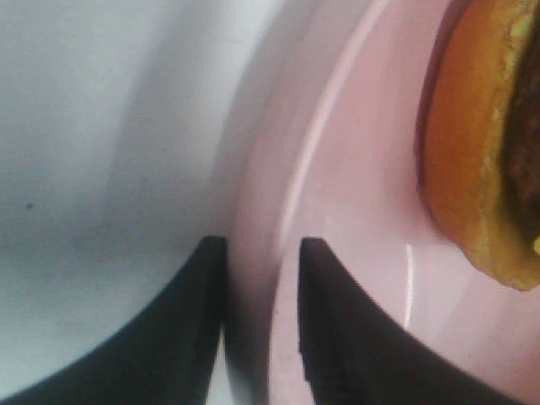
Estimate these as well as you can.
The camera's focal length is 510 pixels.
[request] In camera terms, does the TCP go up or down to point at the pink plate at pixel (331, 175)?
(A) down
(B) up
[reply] B
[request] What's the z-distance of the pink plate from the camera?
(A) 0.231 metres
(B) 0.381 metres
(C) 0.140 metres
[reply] C
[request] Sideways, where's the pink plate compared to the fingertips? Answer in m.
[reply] Right: 0.018 metres.
